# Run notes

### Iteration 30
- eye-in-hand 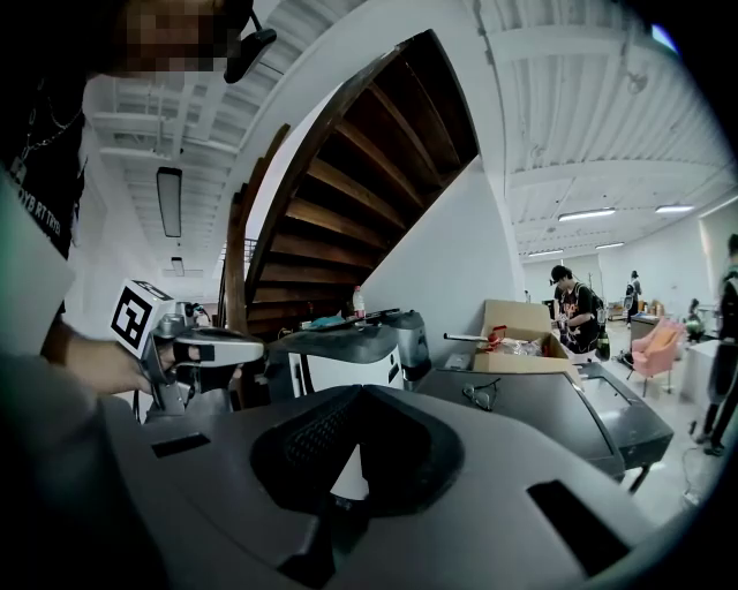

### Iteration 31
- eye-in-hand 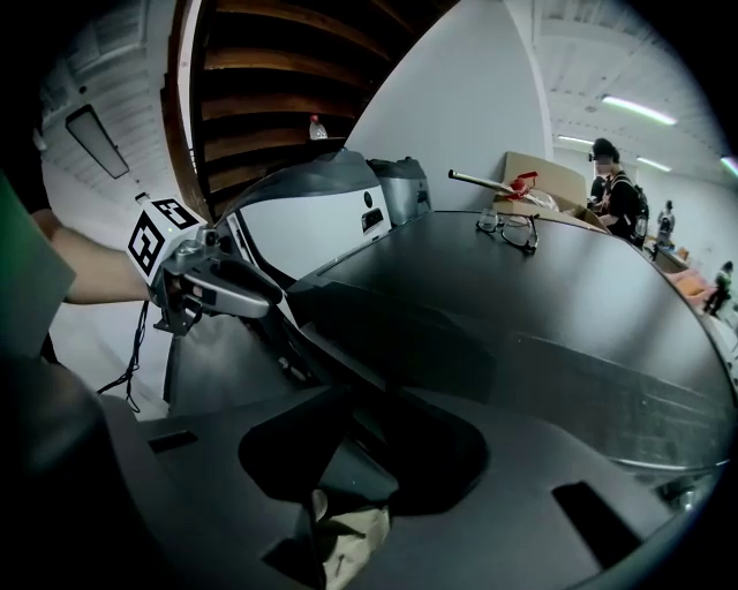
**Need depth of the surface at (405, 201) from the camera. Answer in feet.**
3.1

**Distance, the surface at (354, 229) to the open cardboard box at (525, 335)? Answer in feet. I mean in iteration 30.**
5.4

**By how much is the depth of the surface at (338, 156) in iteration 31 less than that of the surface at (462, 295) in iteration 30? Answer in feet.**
3.7

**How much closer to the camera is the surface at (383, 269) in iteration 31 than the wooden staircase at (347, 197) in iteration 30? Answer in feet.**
2.9

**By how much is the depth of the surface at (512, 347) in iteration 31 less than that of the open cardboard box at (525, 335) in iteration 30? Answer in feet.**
3.2

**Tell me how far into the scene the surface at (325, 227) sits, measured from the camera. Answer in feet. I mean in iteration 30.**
3.9

